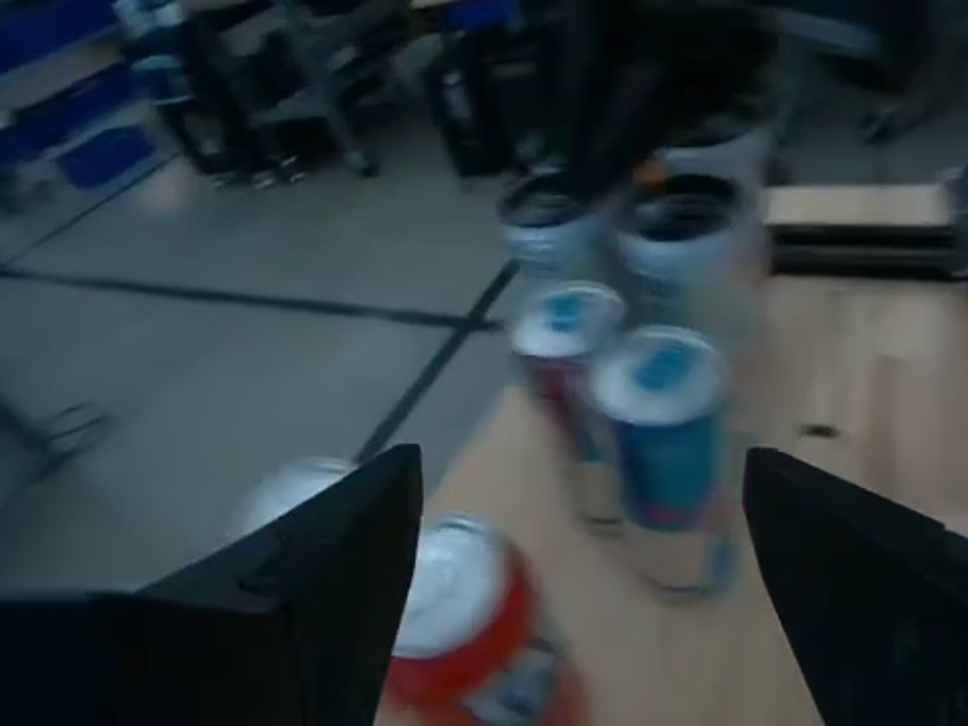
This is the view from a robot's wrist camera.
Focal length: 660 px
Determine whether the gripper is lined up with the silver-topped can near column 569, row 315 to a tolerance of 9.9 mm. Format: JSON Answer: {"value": false}
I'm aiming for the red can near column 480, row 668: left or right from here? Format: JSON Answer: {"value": "left"}
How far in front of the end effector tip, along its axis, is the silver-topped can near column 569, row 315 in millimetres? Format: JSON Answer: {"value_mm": 181}
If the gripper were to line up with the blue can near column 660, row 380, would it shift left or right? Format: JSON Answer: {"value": "right"}
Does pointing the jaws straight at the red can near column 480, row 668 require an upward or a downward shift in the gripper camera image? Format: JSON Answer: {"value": "down"}
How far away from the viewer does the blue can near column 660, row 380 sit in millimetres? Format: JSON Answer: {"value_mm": 242}
